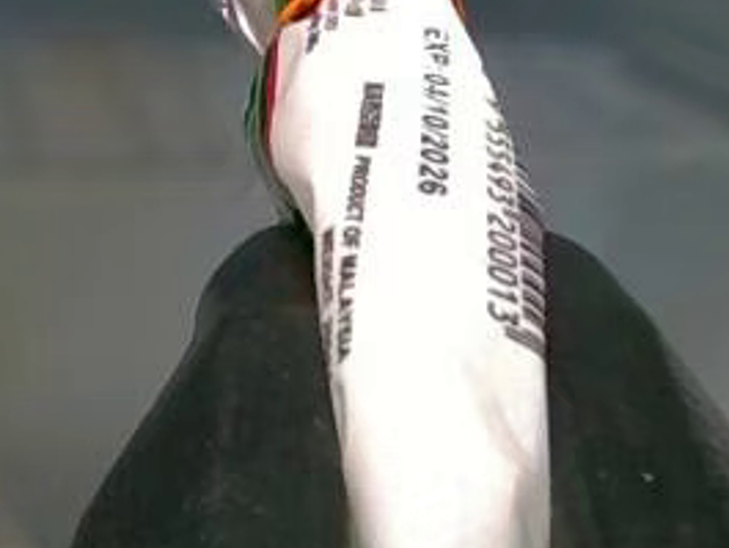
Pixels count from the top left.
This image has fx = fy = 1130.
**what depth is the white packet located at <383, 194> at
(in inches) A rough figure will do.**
about 3 in

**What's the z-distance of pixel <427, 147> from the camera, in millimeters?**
about 74 mm

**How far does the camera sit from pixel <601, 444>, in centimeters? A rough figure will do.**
about 6 cm

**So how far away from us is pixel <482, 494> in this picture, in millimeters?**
about 62 mm

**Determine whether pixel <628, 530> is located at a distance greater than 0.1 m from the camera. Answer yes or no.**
no

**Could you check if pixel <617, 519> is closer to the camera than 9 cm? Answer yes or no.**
yes

